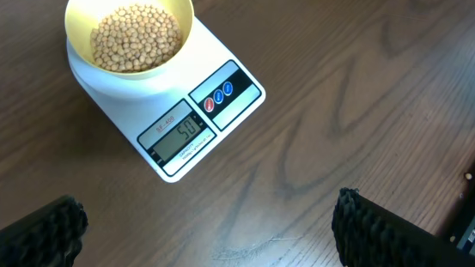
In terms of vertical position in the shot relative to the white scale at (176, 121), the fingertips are further down.
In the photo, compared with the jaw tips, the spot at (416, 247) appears lower.
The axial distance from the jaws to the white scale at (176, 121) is 19.6 centimetres.
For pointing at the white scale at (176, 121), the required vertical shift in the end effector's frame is down.
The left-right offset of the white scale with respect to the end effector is 3.6 centimetres to the left.
